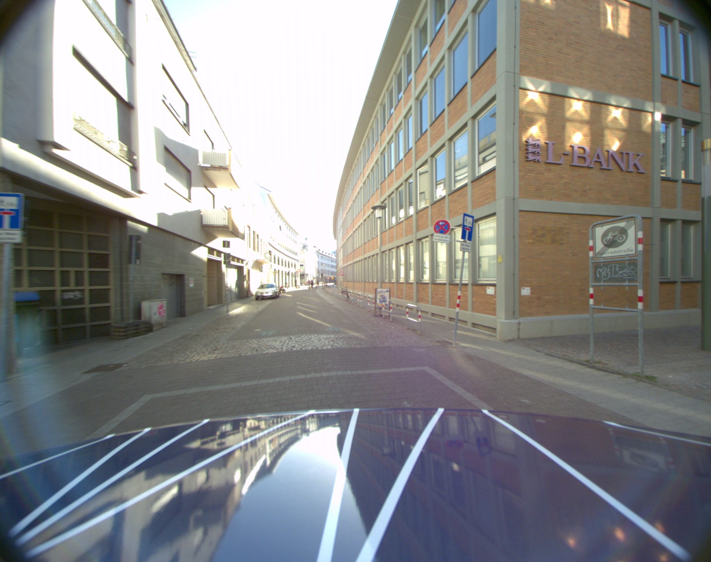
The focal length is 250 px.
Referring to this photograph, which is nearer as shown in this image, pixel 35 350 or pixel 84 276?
pixel 35 350

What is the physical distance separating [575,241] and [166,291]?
14520 mm

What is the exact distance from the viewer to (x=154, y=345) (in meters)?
7.08

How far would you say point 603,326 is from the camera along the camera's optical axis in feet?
22.9

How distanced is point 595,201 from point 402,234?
7334 millimetres

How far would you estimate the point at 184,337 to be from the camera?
26.5ft

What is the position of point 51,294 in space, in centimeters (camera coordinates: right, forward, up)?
(-774, 634, -28)

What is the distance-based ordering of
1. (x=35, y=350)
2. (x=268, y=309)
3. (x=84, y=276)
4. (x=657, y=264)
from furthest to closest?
(x=268, y=309) > (x=657, y=264) > (x=84, y=276) > (x=35, y=350)

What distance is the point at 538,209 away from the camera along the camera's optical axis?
665 cm

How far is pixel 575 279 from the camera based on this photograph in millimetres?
7011

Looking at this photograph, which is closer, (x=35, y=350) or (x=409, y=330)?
(x=35, y=350)

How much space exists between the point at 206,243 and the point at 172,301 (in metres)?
4.05

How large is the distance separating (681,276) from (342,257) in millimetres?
33421

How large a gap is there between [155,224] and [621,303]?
15.4m

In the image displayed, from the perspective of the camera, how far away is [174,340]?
7773 millimetres

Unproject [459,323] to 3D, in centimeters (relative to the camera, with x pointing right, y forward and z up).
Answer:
(343, 833, -132)

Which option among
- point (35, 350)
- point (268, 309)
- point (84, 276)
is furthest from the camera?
point (268, 309)

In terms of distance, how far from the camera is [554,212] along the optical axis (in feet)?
22.3

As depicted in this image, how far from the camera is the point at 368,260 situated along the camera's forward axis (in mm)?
20136

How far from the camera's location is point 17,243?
14.0 feet

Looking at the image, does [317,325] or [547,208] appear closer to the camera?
[547,208]

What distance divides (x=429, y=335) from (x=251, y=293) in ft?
73.1

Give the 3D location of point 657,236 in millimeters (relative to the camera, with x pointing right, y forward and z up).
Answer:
(9218, 7660, 1435)
